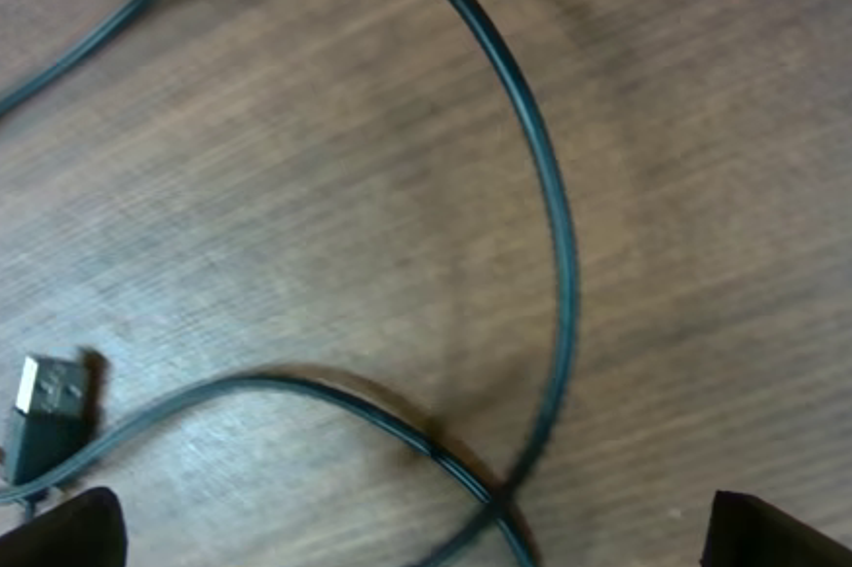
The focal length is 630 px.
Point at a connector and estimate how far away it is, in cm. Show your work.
Position in the image: (47, 429)
Edges: (44, 472), (58, 360)
Apparent size = √((58 − 44)² + (472 − 360)²) = 113 px
Actual size ≈ 2.7 cm
Depth = focal length × actual size ÷ apparent size = 630 × 2.7 ÷ 113 = 15.1 cm
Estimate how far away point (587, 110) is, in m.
0.13
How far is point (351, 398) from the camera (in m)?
0.14
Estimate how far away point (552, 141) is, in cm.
12.8
